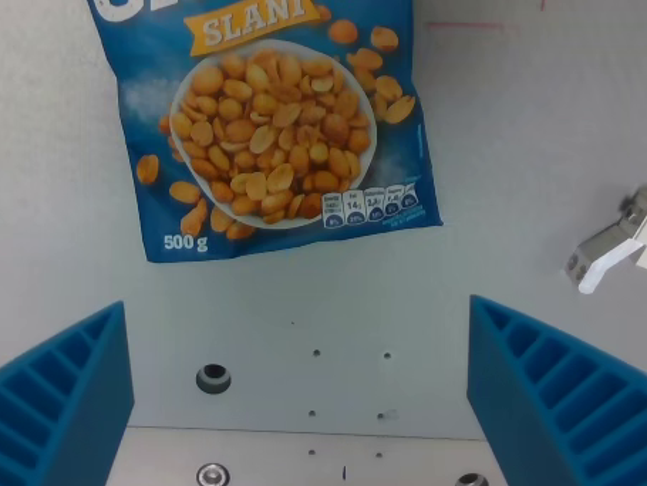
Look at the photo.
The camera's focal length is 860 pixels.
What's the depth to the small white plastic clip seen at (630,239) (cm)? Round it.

51 centimeters.

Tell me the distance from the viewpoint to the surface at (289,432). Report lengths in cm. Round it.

59 centimeters.

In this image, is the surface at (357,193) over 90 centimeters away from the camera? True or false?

False.

